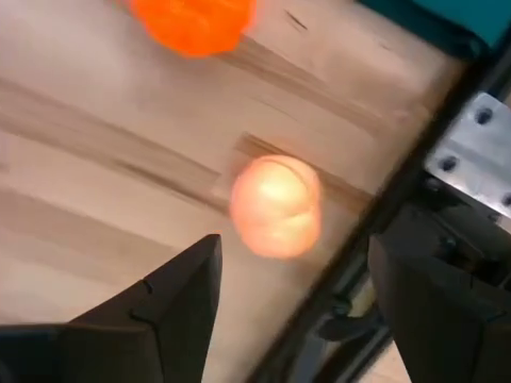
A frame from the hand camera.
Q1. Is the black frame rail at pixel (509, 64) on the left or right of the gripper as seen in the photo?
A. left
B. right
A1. B

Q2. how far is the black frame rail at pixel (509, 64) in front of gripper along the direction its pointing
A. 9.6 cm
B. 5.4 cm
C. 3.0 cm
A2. A

